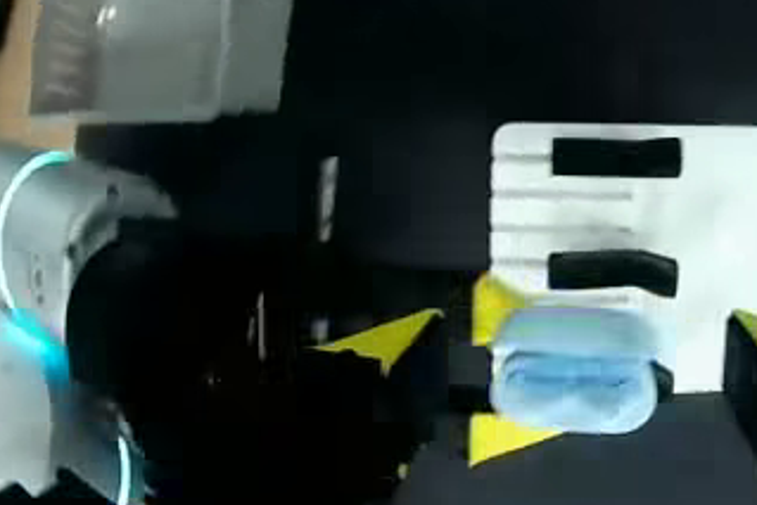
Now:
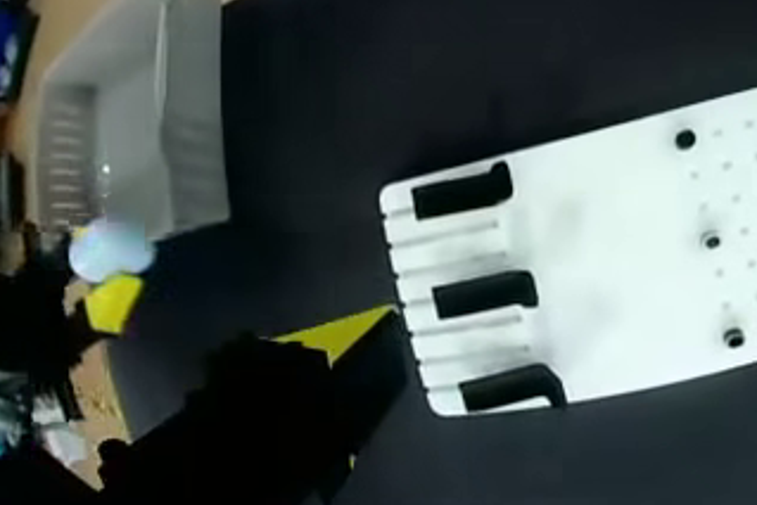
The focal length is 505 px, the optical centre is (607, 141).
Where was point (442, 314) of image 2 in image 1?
[553, 283]
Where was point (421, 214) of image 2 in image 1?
[558, 168]
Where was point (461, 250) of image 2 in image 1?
[581, 215]
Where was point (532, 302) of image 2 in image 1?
[669, 290]
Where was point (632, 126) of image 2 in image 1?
out of view
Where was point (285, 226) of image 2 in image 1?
[356, 135]
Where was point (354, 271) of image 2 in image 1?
[439, 210]
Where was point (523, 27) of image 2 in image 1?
out of view
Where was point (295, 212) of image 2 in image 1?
[374, 122]
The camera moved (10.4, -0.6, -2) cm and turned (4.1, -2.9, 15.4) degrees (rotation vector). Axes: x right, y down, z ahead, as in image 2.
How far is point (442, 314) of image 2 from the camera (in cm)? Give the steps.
Match in image 1: (553, 283)
Lens distortion: too large to triangulate
Estimated depth ≈ 27.0 cm
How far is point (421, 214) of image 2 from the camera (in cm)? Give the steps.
Match in image 1: (558, 168)
Lens distortion: too large to triangulate
Estimated depth ≈ 27.9 cm
